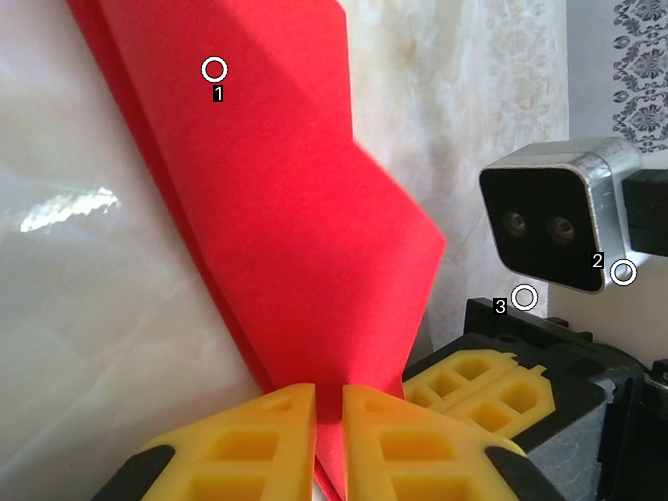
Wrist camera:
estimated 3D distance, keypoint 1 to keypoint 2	11.1 centimeters
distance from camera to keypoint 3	31.1 centimeters
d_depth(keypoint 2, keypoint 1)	3.9 centimeters
